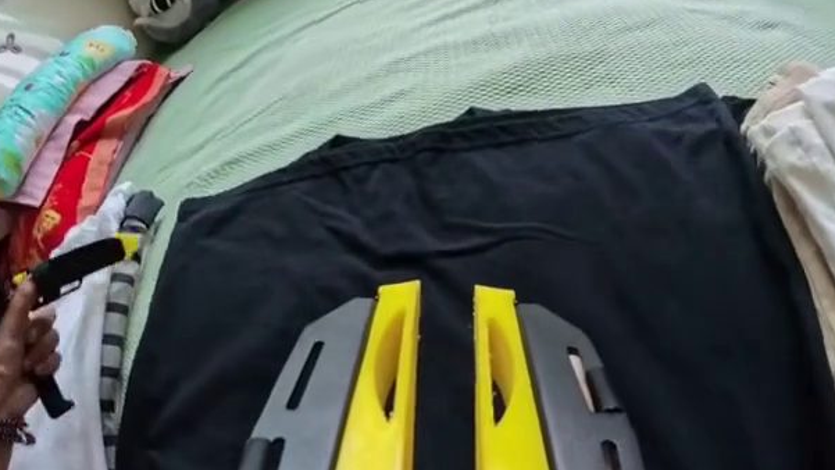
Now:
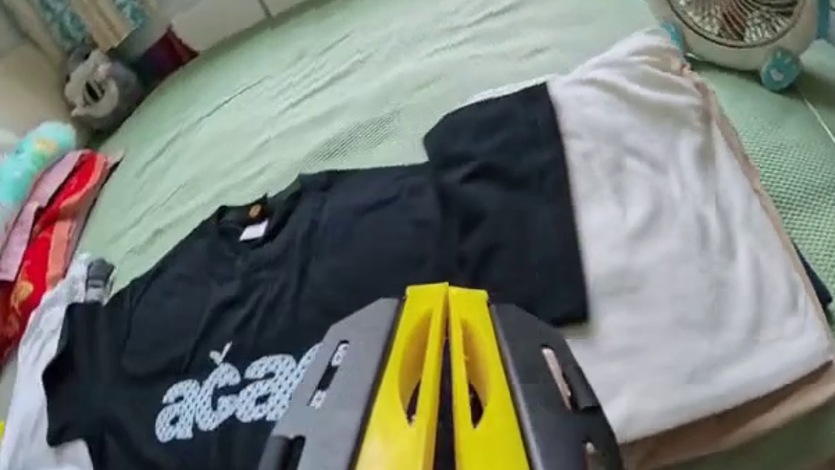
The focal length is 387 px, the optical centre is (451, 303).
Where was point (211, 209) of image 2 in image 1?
[317, 139]
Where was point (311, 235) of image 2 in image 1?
[499, 208]
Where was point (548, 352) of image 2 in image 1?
moved
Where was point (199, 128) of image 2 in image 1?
[292, 42]
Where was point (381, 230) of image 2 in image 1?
[628, 224]
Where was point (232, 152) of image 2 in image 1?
[345, 70]
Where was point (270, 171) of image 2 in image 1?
[411, 100]
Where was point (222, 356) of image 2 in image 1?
hidden
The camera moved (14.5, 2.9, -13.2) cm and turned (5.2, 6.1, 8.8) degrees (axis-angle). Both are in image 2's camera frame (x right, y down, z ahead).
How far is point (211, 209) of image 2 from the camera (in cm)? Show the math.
Same point in image 1: (317, 139)
Lens distortion: too large to triangulate
Depth by eye ≈ 47.5 cm
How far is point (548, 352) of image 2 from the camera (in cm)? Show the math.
Same point in image 1: it moved, so can't triangulate
Depth by eye ≈ 9.3 cm
